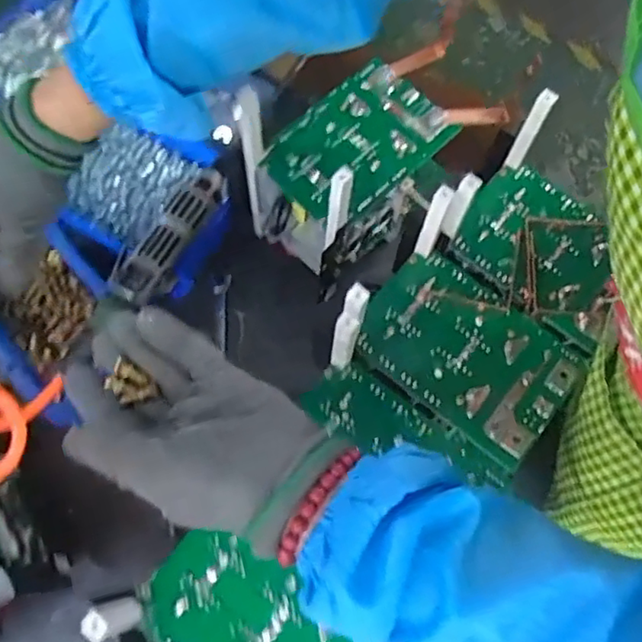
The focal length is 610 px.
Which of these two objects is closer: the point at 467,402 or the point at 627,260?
the point at 627,260

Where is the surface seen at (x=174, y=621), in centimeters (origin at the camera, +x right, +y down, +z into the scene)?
(-9.8, 20.1, 40.6)

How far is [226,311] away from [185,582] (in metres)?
0.279

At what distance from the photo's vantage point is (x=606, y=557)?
0.261 metres

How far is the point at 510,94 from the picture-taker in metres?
1.654

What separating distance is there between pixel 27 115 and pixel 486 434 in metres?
0.381

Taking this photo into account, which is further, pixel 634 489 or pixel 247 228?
pixel 247 228

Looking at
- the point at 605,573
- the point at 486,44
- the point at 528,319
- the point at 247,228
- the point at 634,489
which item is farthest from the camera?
the point at 486,44

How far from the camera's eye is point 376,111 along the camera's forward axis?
0.556 metres

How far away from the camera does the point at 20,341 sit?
61.1cm

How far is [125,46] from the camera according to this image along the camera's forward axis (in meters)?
0.341

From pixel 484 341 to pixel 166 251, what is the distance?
284 millimetres

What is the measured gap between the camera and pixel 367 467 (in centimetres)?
29.6

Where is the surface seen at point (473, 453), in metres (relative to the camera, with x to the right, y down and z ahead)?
(0.114, 0.098, 0.451)

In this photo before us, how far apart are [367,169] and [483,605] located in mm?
387

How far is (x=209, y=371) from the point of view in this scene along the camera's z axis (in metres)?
0.345

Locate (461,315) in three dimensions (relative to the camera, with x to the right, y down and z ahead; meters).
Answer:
(0.114, -0.005, 0.492)

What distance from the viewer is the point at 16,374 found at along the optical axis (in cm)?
51.8

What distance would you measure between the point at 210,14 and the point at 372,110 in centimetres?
24.9

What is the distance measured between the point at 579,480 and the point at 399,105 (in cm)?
35.9

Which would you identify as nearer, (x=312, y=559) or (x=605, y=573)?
(x=605, y=573)

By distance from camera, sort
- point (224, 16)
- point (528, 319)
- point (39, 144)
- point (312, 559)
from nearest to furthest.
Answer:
point (312, 559) → point (224, 16) → point (39, 144) → point (528, 319)

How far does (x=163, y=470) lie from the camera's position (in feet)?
0.948
